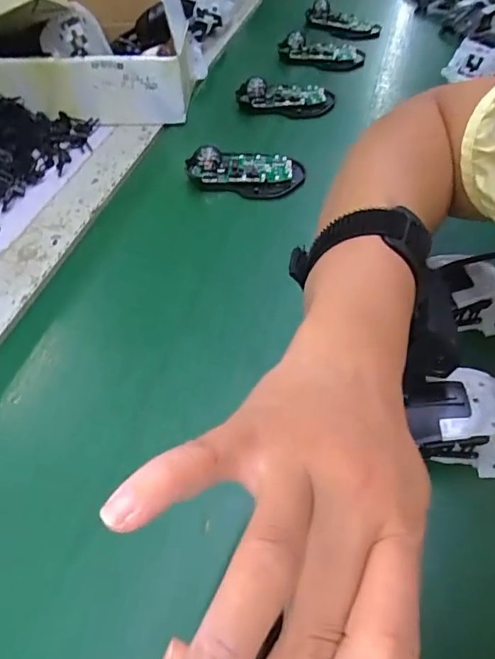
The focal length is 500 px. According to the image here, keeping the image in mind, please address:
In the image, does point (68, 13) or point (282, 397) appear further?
point (68, 13)

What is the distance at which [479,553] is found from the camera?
28.9cm

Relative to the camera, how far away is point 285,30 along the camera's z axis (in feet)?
2.756

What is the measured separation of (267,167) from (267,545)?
1.425 ft

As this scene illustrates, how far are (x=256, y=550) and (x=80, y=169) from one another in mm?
478

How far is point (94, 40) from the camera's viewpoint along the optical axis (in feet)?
1.898

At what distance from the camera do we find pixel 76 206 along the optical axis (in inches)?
18.55

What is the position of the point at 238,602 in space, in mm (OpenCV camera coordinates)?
(-2, 65, 118)

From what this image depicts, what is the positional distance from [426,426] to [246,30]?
752 millimetres

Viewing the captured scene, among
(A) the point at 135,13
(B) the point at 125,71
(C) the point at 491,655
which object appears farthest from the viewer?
(A) the point at 135,13

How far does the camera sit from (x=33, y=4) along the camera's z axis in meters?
0.498

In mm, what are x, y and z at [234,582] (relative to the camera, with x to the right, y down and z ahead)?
(-3, 61, 120)

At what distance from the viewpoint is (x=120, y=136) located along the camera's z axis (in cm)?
55.5

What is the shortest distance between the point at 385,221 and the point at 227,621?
7.84 inches

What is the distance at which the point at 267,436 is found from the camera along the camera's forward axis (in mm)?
159

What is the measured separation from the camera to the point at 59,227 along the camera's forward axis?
45.0 centimetres

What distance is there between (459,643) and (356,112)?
2.326 feet

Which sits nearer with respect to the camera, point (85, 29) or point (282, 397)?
point (282, 397)

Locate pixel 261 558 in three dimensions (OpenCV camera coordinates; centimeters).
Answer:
(0.3, 5.6, 12.2)

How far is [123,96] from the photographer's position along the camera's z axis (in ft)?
1.785

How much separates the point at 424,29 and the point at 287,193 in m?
0.504

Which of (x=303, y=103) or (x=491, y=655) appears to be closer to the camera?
(x=491, y=655)

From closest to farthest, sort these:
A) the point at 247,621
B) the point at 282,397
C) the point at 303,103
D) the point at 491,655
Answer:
the point at 247,621
the point at 282,397
the point at 491,655
the point at 303,103
